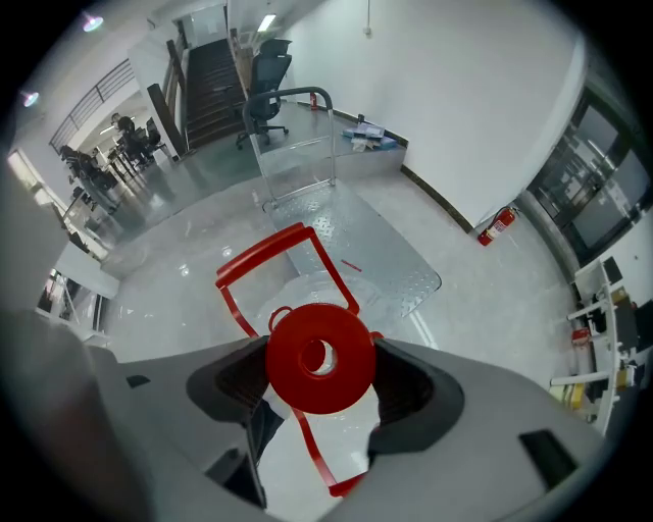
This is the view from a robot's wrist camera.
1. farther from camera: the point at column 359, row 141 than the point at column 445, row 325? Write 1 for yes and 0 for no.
1
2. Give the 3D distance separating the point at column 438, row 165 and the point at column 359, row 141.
79.1 cm
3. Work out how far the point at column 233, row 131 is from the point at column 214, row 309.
262.0 cm
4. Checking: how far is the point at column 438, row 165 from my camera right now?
113.8 cm
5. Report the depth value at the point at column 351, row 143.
133.6 cm
